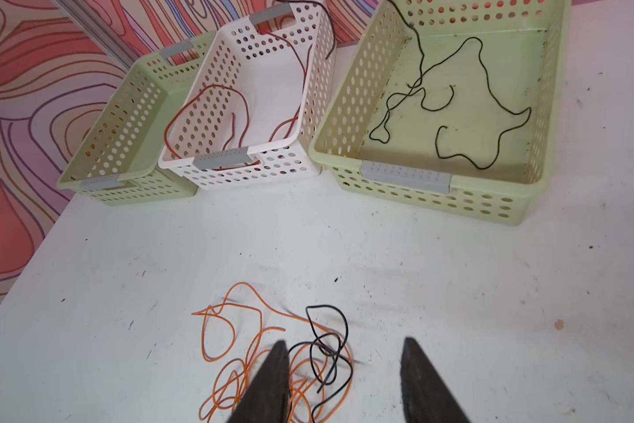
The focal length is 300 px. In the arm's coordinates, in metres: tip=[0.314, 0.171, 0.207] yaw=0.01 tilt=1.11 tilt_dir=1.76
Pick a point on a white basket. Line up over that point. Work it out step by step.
White basket: pixel (313, 73)
Spot straight below the gripper: (418, 387)
Offset right in the picture ≈ -0.072 m
Offset up in the picture ≈ 0.320 m
Picture right, in the arm's axes = (cos(yaw), sin(yaw)) = (cos(0.01), sin(0.01)) = (1.000, 0.010)
Picture up, in the arm's axes = (-sin(yaw), cos(yaw)) = (-0.010, 1.000)
Move = offset right × picture right + offset up × picture up = -0.072 × (1.000, 0.010) + 0.320 × (-0.010, 1.000) = (-0.075, 0.319) m
New position = tip + move = (0.314, 0.171) + (-0.075, 0.319) = (0.239, 0.490) m
Length of the move = √((-0.075)² + 0.319²) = 0.328 m
Already lined up (within 0.02 m)? 0.328 ≥ 0.02, so no
